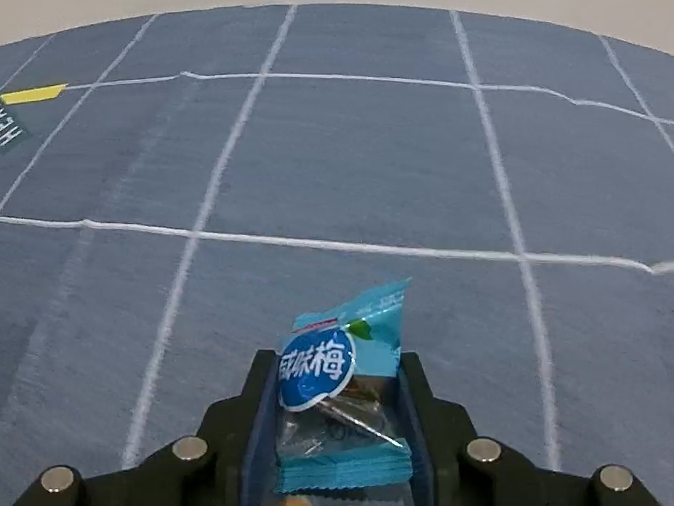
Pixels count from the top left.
the crinkly blue packet width across (cm)	2.8
the crinkly blue packet distance from viewpoint (cm)	9.9
